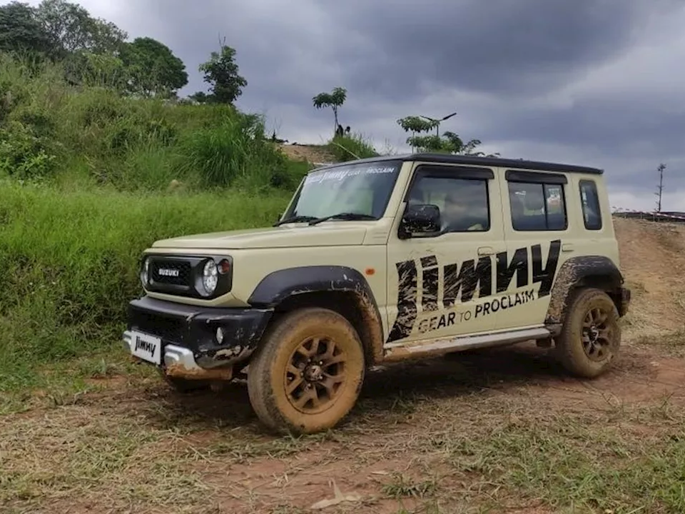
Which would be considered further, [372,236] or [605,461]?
[372,236]

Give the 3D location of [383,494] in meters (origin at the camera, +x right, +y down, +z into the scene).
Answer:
(0.20, 1.16, 3.04)

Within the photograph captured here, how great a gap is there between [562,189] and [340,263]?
8.23 ft

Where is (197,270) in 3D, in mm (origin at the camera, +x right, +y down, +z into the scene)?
(-865, 83, 3807)

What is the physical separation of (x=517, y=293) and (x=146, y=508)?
3146mm

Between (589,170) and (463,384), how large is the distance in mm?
2319

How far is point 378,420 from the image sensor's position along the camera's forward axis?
13.8 ft

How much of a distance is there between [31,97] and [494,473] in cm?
1065

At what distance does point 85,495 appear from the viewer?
3.04 metres

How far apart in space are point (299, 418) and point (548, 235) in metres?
2.68

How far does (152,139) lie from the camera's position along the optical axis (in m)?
11.3

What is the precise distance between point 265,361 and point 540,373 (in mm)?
3070

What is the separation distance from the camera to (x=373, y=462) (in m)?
3.46

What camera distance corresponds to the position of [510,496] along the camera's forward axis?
2998mm

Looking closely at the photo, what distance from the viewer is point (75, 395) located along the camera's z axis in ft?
15.3

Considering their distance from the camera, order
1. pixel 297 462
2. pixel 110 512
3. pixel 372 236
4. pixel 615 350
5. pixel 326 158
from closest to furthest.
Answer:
pixel 110 512 → pixel 297 462 → pixel 372 236 → pixel 615 350 → pixel 326 158

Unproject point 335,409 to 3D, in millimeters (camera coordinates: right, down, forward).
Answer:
(-40, 953, 3921)

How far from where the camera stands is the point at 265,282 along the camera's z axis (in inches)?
146

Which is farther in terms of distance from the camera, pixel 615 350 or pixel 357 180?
pixel 615 350

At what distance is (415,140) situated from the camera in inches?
572

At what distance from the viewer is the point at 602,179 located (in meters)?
5.80

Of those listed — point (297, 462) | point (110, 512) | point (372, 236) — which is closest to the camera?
point (110, 512)

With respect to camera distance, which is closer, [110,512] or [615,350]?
[110,512]
